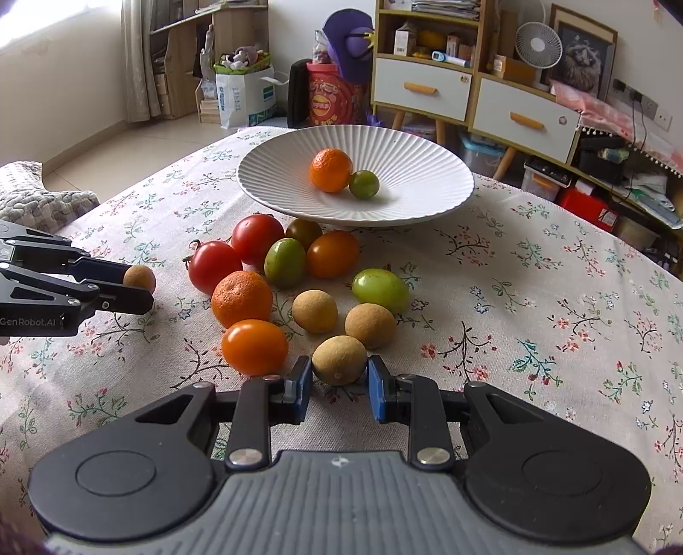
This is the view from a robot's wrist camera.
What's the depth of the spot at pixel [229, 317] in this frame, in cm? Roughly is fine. 17 centimetres.
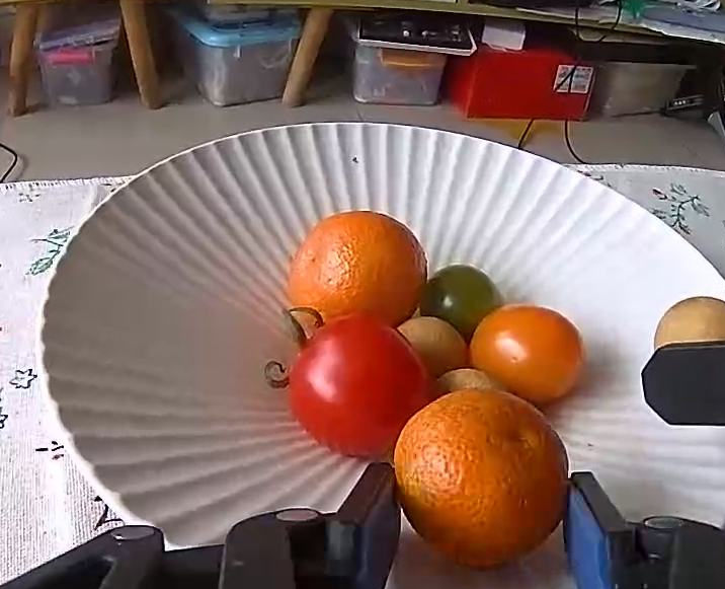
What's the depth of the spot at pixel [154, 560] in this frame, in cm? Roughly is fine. 10 centimetres.
